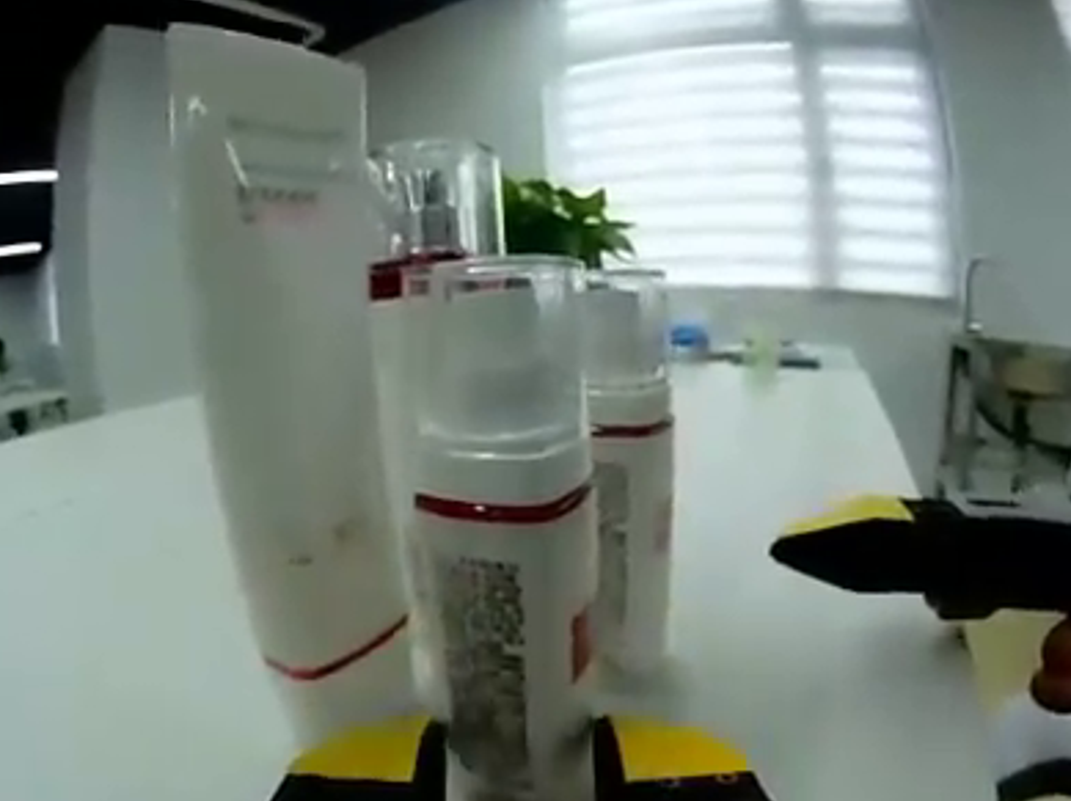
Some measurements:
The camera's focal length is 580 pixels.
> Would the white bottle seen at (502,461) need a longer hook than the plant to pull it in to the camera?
no
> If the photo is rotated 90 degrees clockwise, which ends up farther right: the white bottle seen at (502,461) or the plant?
the plant
